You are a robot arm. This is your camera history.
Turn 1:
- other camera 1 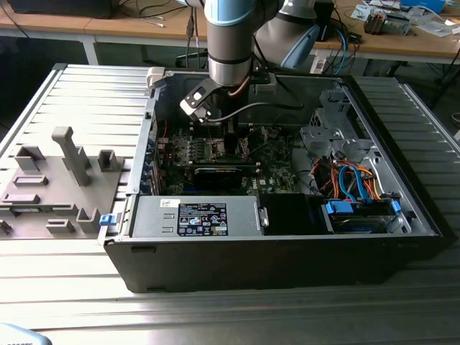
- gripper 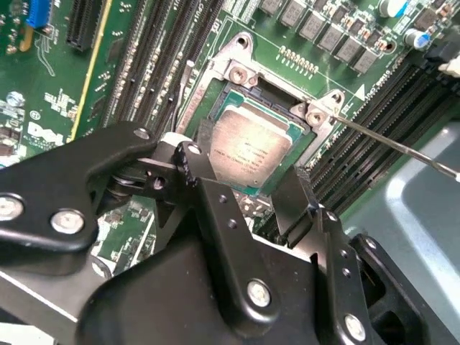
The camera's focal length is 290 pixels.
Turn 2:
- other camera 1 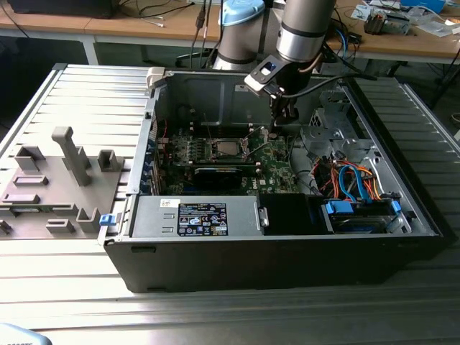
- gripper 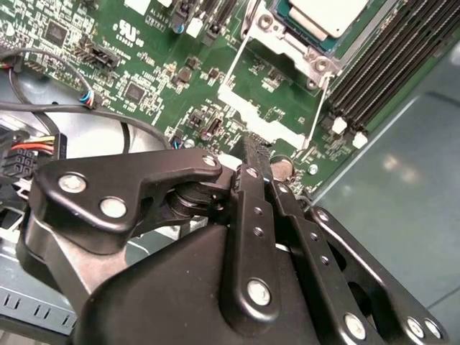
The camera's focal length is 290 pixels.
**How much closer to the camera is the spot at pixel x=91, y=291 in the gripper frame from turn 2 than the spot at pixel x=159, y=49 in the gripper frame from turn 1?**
7.6 centimeters.

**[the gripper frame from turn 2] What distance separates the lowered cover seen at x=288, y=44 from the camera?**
17.8 centimeters.

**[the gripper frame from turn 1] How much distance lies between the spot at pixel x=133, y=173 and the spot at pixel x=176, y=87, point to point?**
6.4 centimeters.

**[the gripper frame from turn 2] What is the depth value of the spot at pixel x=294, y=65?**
19.3 centimeters.

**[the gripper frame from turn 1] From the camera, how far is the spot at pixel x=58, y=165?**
7.3 centimeters.

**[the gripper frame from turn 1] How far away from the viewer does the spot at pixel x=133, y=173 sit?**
10.0 centimeters.

